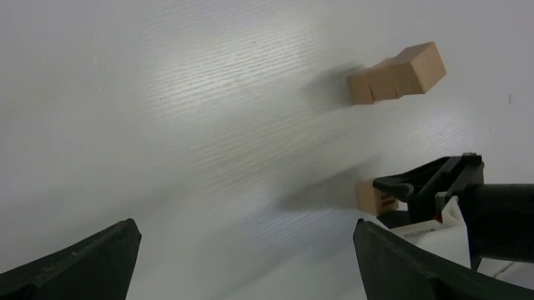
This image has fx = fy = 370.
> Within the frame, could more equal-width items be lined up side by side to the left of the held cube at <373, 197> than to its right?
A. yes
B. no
A.
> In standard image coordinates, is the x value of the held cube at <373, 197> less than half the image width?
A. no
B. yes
A.
